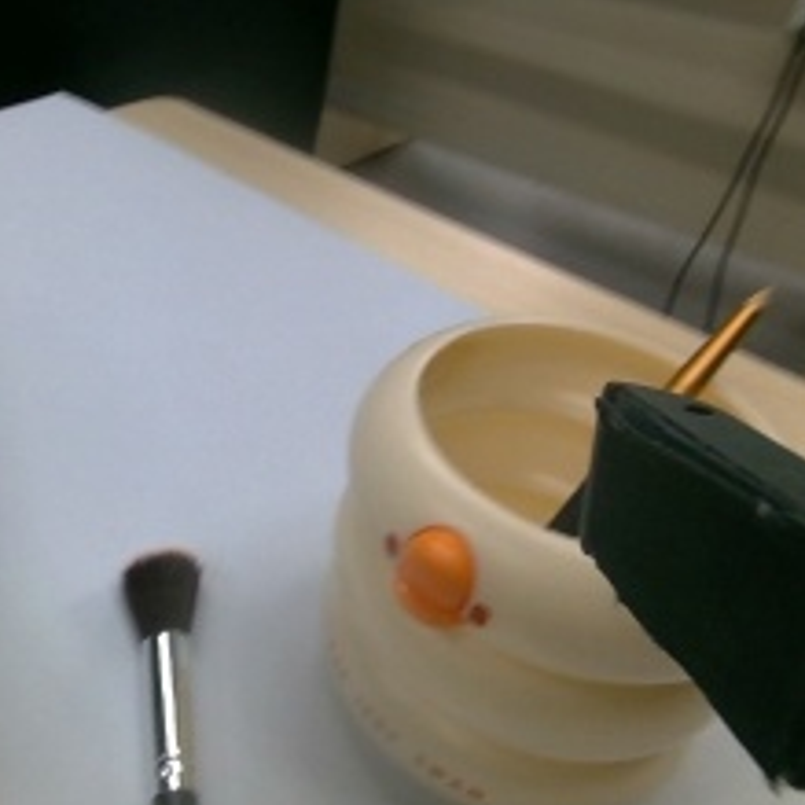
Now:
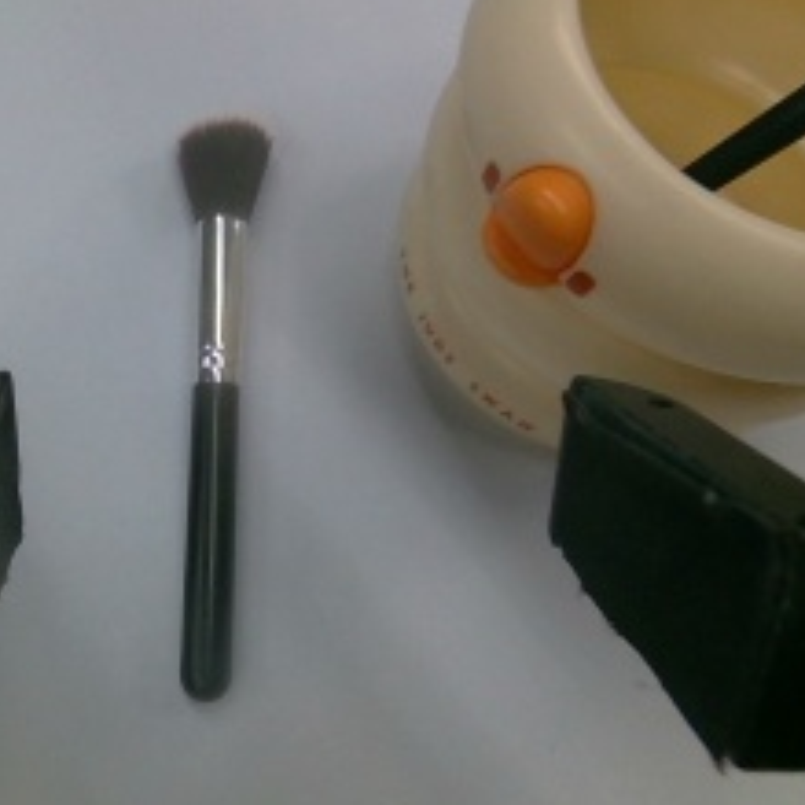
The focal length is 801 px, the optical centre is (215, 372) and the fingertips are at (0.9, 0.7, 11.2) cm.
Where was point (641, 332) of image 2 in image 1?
[539, 653]
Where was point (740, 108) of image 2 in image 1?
[556, 504]
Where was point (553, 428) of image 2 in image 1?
[503, 792]
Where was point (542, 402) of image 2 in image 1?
[485, 763]
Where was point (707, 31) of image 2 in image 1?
[522, 455]
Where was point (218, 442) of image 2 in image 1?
out of view
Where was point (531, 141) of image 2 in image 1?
[414, 513]
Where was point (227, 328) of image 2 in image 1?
[180, 736]
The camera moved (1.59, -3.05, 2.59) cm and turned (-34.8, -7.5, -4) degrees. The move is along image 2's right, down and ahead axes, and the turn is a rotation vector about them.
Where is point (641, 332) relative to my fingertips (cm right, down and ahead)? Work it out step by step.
In image 1: (539, 653)
Lens distortion: small
With the camera's turn undone = (539, 653) rotated by (34.8, 7.5, 4) degrees = (654, 179)
Parallax in y = 179 - 332 = -153 px
Pixels from centre = 179 - 372 = -193 px
Depth = (focal length · move down - pixels from centre · move ahead) / parallax = (801 · (-3.05) - (-193) · 2.59) / (-153) = (-2443.05 - (-499.87)) / (-153) = -1943.18 / (-153) = 12.7 cm
Right of the camera = (x - centre x) · depth / focal length = (641 - 215) · 12.7 / 801 = 6.8 cm
Down from the camera = (y - centre y) · depth / focal length = (332 - 372) · 12.7 / 801 = -0.6 cm
Offset = (right, down, depth) - fingertips = (6.8, -0.6, 12.7) - (0.9, 0.7, 11.2) = (5.9, -1.3, 1.5) cm
Is that point where the fingertips would close? no
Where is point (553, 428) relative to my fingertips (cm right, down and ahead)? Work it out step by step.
In image 1: (503, 792)
Lens distortion: small
With the camera's turn undone = (503, 792) rotated by (34.8, 7.5, 4) degrees = (575, 300)
Parallax in y = 300 - 428 = -128 px
Pixels from centre = 300 - 372 = -72 px
Depth = (focal length · move down - pixels from centre · move ahead) / parallax = (801 · (-3.05) - (-72) · 2.59) / (-128) = (-2443.05 - (-186.48)) / (-128) = -2256.57 / (-128) = 17.6 cm
Right of the camera = (x - centre x) · depth / focal length = (553 - 215) · 17.6 / 801 = 7.4 cm
Down from the camera = (y - centre y) · depth / focal length = (428 - 372) · 17.6 / 801 = 1.2 cm
Offset = (right, down, depth) - fingertips = (7.4, 1.2, 17.6) - (0.9, 0.7, 11.2) = (6.5, 0.5, 6.4) cm
Is that point where the fingertips would close? no
